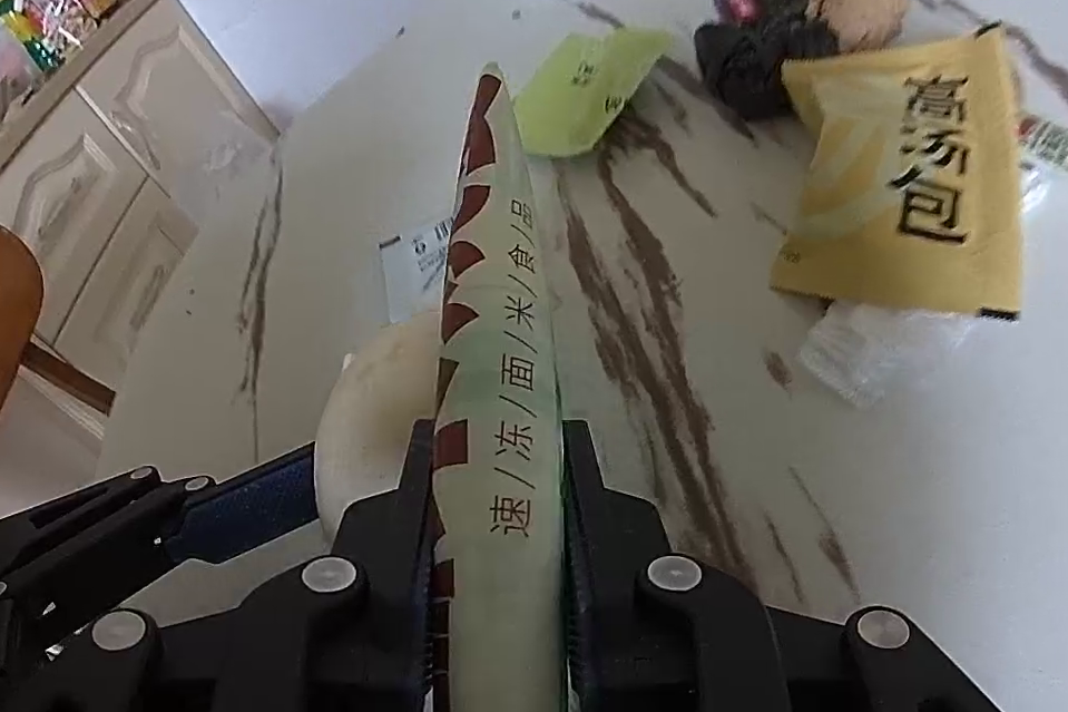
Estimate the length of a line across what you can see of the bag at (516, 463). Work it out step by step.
Physical size ≈ 1.8 cm
Endpoints: (434, 464), (562, 463)
Size in the image = √((562 - 434)² + (464 - 463)²) = 128 px
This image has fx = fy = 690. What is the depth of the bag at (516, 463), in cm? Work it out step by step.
Distance from the camera = focal length · physical size / size in the image = 690 · 1.8 / 128 = 9.7 cm
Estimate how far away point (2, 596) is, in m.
0.107
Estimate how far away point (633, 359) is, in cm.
19.1
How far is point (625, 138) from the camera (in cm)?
26.2
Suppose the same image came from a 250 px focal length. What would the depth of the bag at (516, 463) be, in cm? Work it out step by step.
Distance from the camera = focal length · physical size / size in the image = 250 · 1.8 / 128 = 3.5 cm
